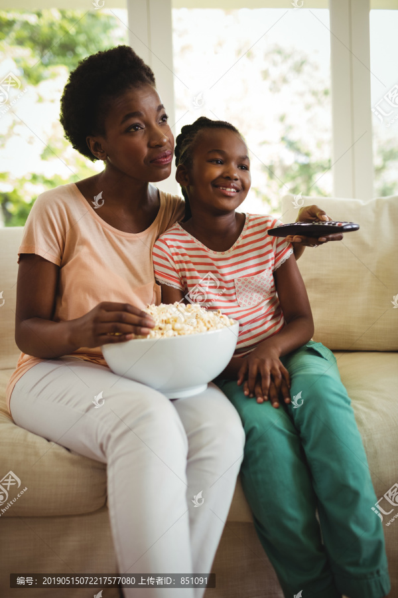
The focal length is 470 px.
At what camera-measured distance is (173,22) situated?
2.14 metres

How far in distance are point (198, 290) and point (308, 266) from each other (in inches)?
20.1

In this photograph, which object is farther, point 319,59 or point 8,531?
point 319,59

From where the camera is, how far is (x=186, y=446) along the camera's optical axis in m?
0.92

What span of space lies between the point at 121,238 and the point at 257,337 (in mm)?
438

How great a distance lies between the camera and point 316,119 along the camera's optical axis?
88.7 inches

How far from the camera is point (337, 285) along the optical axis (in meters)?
1.55

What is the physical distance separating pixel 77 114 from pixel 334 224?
0.74 metres

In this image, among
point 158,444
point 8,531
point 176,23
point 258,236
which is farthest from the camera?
point 176,23

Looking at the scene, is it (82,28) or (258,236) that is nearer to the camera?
(258,236)

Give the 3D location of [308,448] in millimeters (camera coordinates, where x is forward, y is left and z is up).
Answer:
(950, -220, -299)

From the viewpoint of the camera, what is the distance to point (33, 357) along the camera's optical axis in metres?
1.15

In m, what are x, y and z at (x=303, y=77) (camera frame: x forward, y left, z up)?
(2.21, -0.49, 1.03)

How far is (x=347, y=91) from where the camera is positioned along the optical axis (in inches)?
86.2

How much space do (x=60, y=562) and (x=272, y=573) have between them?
17.9 inches

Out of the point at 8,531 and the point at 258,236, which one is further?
the point at 258,236

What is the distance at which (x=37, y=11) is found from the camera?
2127 mm

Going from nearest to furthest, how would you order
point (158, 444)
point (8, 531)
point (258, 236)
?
point (158, 444), point (8, 531), point (258, 236)

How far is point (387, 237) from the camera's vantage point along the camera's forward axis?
155 cm

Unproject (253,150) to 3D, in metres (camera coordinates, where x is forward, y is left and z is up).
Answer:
(2.29, -0.26, 0.72)

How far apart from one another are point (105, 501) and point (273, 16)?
85.4 inches

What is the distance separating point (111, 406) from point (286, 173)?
70.1 inches

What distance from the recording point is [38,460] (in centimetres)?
97
